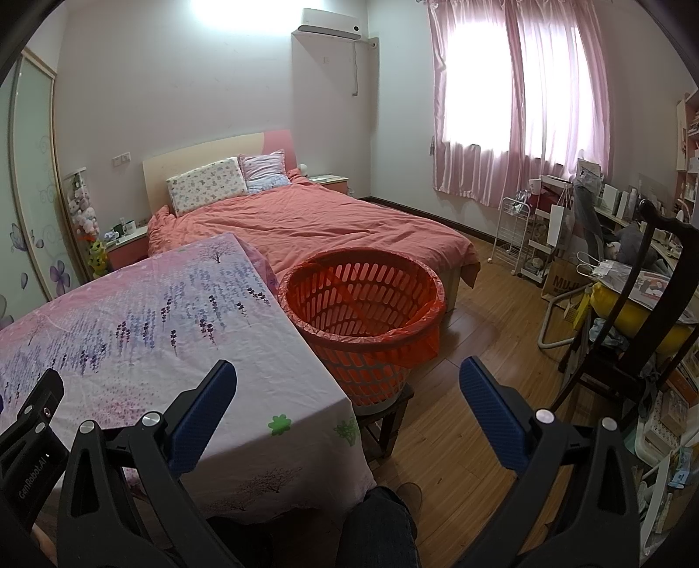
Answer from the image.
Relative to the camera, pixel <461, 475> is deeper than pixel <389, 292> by 11.8 cm.
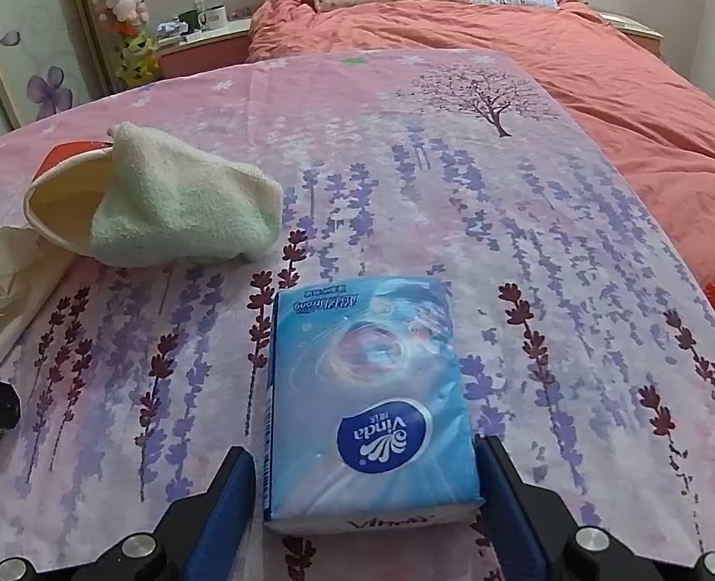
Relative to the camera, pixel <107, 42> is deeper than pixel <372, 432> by 156.7 cm.
